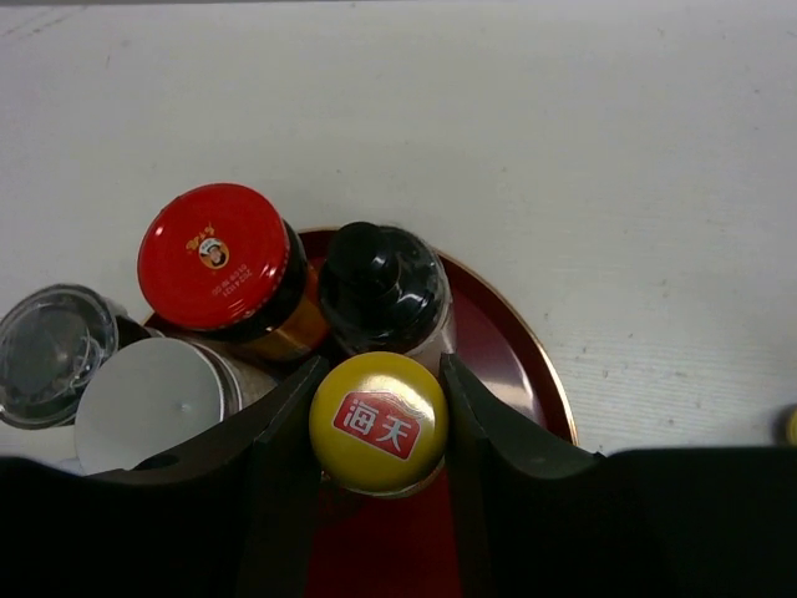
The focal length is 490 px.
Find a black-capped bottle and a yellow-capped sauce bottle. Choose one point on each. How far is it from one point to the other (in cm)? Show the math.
Black-capped bottle: pixel (380, 288), depth ≈ 19.5 cm
Yellow-capped sauce bottle: pixel (377, 426), depth ≈ 11.1 cm
Offset across the image ≈ 3.4 cm
Depth offset = 19.5 − 11.1 = 8.4 cm
Distance = √(offset across the image² + depth offset²) = √(3.4² + 8.4²) = 9.1 cm
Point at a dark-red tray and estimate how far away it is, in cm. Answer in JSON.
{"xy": [523, 361], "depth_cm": 30.1}
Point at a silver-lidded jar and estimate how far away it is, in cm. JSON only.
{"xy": [150, 401], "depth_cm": 17.0}
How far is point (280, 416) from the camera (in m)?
0.095
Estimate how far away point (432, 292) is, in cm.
21.0
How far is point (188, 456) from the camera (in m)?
0.075
